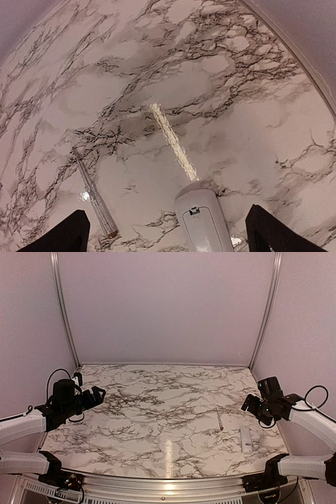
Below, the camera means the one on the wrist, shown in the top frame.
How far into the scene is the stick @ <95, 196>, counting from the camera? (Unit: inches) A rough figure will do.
Roughly 9 inches

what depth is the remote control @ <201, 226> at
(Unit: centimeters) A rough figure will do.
Roughly 16 centimeters

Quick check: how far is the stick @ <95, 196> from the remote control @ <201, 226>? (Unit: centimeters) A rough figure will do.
Roughly 14 centimeters

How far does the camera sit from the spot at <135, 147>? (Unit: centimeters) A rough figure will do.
Roughly 22 centimeters

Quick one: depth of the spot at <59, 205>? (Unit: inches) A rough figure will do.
Roughly 9 inches

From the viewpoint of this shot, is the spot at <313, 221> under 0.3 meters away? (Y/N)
Y

